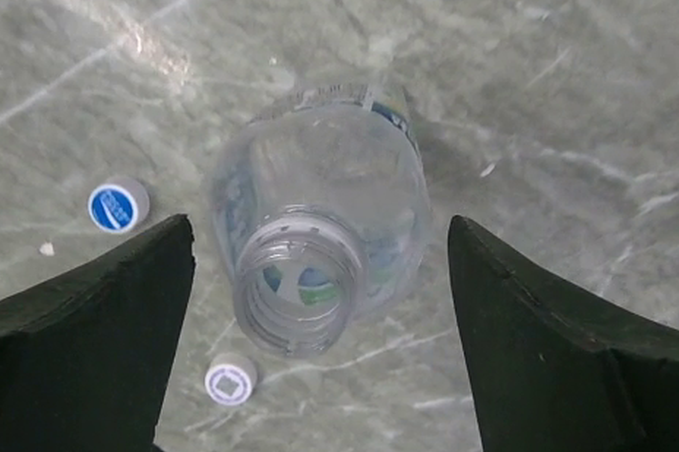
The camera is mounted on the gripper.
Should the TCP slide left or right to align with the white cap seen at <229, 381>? Left, I think.
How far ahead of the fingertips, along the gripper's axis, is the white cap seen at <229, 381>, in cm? 3.7 cm ahead.
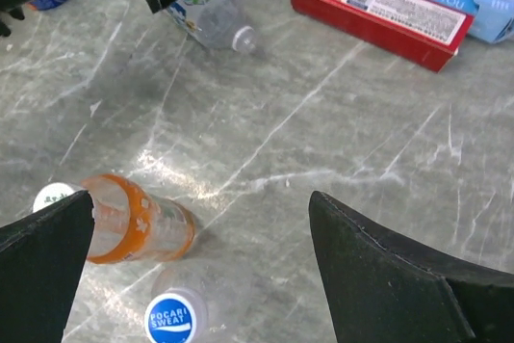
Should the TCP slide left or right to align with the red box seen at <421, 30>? Right, I think.
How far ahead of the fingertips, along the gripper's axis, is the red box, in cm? 26.8 cm ahead.
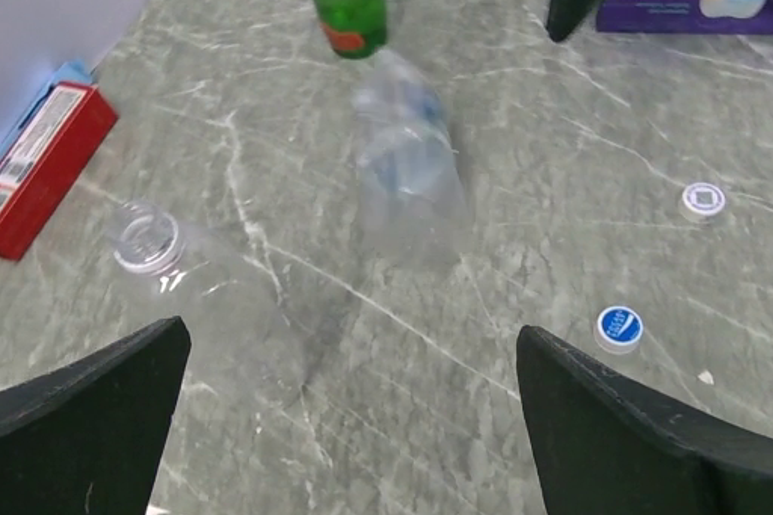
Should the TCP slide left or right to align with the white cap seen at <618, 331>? Right, I think.
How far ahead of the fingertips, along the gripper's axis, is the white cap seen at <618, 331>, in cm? 14.0 cm ahead.
